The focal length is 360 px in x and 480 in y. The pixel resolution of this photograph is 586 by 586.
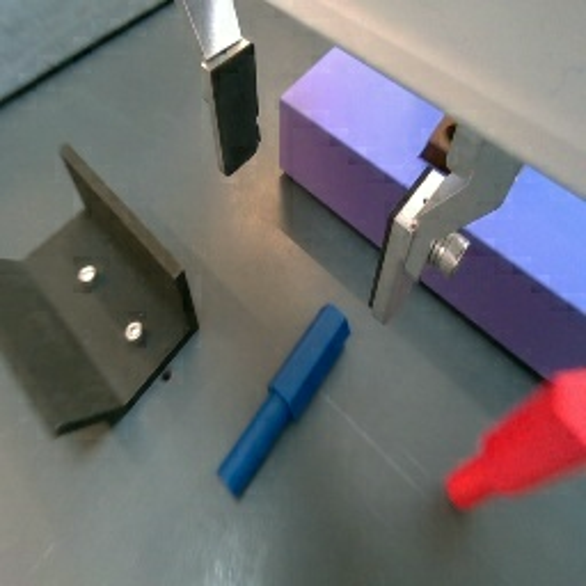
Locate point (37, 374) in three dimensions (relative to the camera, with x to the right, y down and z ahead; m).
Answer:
(-0.129, 0.032, 0.184)

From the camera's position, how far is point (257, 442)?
0.620 ft

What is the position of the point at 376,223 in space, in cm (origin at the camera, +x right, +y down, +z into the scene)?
(6.4, -3.7, 25.2)

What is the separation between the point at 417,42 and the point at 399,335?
0.187 m

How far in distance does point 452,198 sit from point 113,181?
272 millimetres

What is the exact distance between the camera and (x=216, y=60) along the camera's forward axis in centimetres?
14.8

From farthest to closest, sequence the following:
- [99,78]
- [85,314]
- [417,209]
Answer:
1. [99,78]
2. [85,314]
3. [417,209]

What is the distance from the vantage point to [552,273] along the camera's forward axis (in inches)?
7.60

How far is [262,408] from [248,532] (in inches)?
1.89

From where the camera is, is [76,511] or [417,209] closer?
[417,209]

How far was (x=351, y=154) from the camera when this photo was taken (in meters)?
0.236

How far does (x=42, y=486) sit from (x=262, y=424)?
123mm

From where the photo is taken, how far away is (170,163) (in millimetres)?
301

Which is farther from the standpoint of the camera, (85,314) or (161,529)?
(85,314)

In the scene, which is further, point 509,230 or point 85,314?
point 85,314

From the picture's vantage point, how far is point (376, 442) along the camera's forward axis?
20.7 cm

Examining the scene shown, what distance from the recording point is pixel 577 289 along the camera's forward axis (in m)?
0.189

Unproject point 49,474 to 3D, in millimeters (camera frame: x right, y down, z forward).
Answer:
(-131, 76, 195)

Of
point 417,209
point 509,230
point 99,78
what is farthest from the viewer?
point 99,78

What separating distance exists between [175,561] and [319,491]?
0.079 meters

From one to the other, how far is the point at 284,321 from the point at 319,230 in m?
0.066

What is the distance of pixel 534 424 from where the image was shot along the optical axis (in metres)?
0.127

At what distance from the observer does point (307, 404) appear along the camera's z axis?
21.6 centimetres
